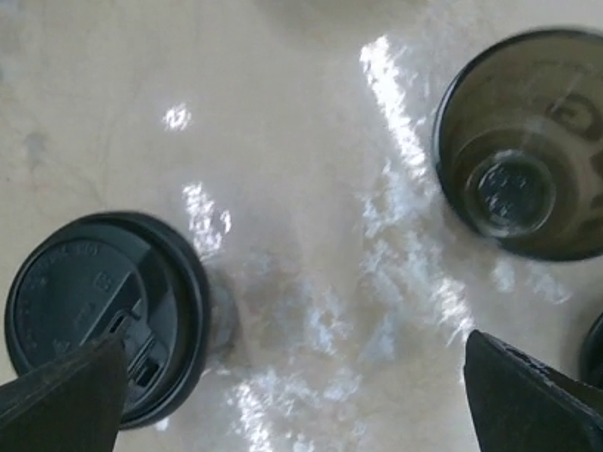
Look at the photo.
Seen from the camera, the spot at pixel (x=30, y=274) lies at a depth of 0.236 m.
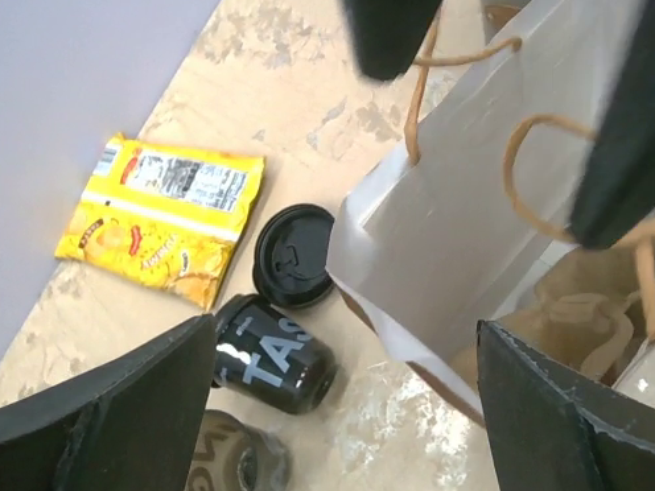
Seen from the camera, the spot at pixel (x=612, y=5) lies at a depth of 0.251 m.
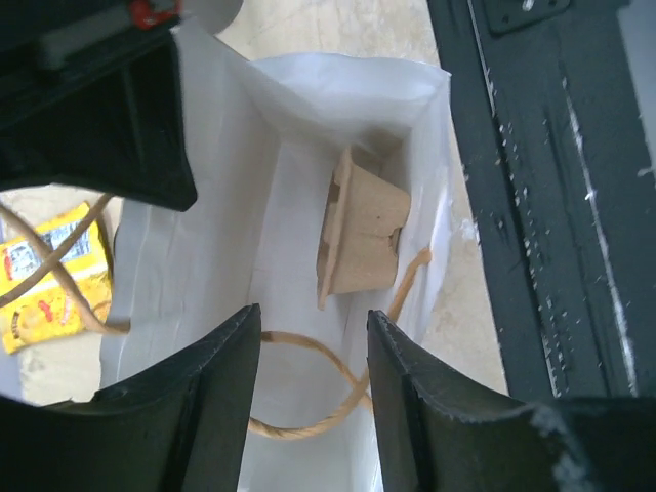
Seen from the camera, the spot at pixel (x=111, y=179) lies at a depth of 0.142 m.
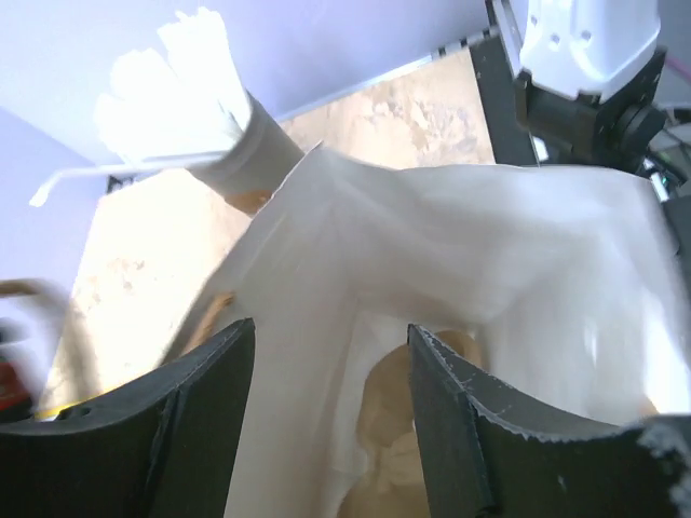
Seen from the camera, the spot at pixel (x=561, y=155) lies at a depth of 0.336 m.
